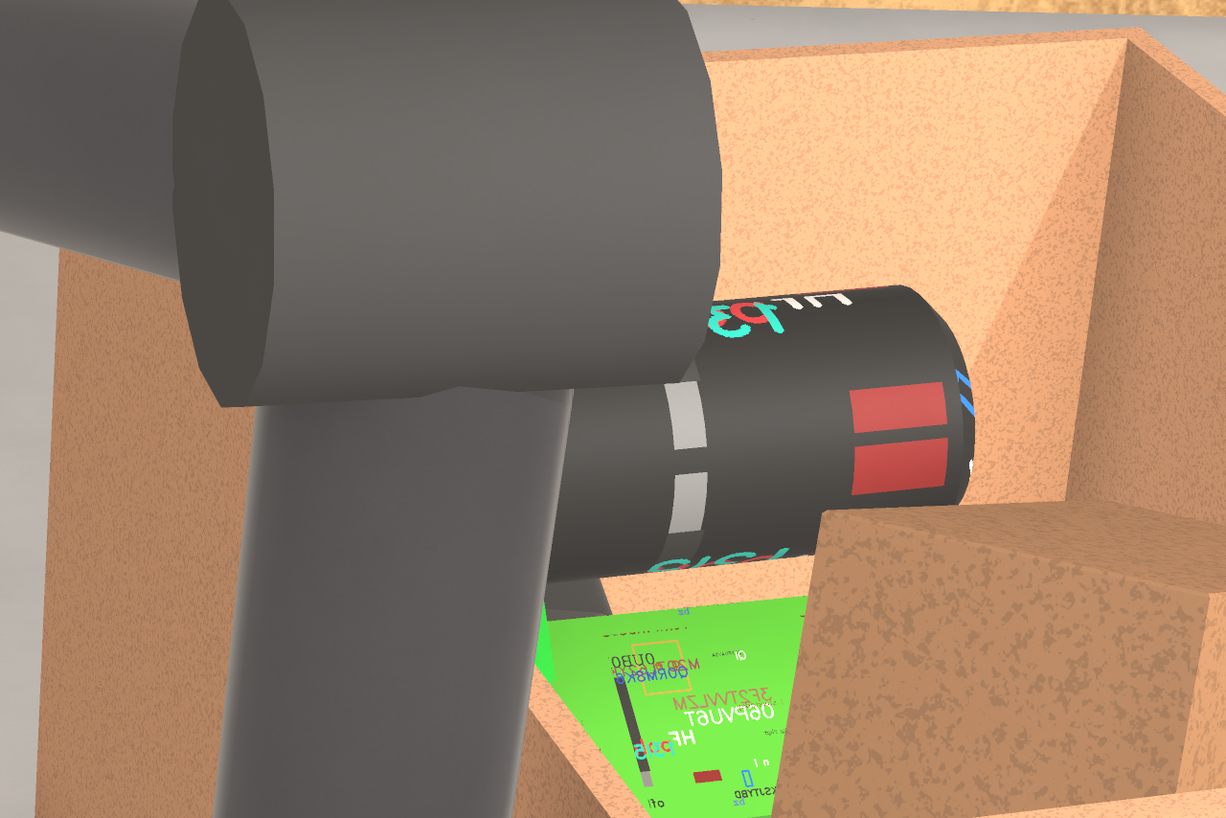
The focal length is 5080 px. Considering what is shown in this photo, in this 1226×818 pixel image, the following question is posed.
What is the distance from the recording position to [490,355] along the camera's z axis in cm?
84.3

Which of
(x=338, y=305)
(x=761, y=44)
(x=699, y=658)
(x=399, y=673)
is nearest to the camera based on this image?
(x=338, y=305)

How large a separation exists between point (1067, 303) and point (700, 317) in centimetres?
55.5

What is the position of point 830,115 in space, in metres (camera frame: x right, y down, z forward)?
(0.058, -0.078, 1.341)

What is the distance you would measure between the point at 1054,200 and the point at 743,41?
60.8 cm

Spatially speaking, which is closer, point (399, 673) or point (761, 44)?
point (399, 673)

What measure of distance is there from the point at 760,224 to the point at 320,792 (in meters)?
0.473

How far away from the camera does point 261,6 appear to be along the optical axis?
0.837 metres

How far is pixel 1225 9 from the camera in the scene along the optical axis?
2.048 m

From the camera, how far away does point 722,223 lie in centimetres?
134.3

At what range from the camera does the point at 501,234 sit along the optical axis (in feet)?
2.726

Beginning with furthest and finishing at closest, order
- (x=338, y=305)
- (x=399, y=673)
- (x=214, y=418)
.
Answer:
(x=214, y=418)
(x=399, y=673)
(x=338, y=305)

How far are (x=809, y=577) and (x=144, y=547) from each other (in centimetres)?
23.9

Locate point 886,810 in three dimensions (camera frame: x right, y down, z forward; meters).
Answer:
(0.060, 0.088, 1.113)

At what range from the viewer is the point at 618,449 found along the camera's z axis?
1.195 m

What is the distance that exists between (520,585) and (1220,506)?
482 mm

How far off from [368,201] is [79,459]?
47.0 cm

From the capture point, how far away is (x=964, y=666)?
1.104 metres

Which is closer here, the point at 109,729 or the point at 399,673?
the point at 399,673

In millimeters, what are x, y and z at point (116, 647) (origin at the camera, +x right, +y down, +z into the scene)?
(-123, 59, 1262)

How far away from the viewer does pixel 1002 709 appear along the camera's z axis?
1099 mm

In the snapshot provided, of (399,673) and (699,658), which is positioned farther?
(699,658)

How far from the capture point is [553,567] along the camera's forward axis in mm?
1205
